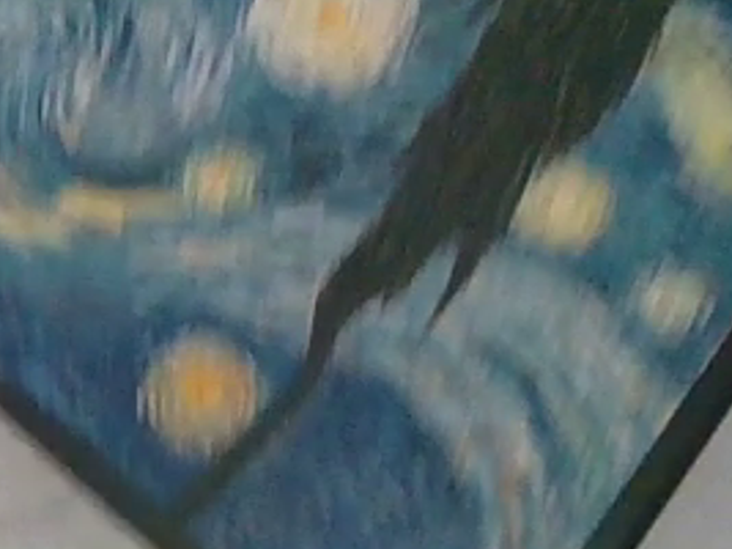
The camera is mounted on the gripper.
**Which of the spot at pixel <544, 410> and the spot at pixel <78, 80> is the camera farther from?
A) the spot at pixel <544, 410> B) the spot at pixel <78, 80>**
B

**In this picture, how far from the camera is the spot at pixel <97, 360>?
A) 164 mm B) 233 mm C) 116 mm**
A

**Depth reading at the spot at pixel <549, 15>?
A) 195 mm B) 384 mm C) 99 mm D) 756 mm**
A

